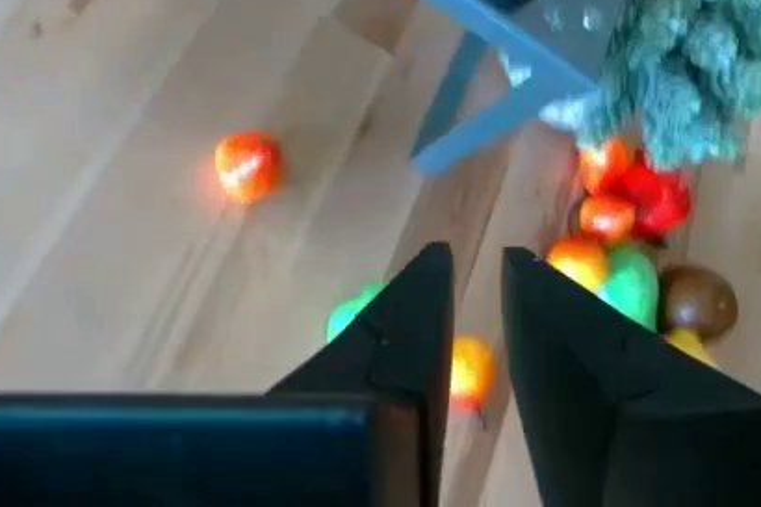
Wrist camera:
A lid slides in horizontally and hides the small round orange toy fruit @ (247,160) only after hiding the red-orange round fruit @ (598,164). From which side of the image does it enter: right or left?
right
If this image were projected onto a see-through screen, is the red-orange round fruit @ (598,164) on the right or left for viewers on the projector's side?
right
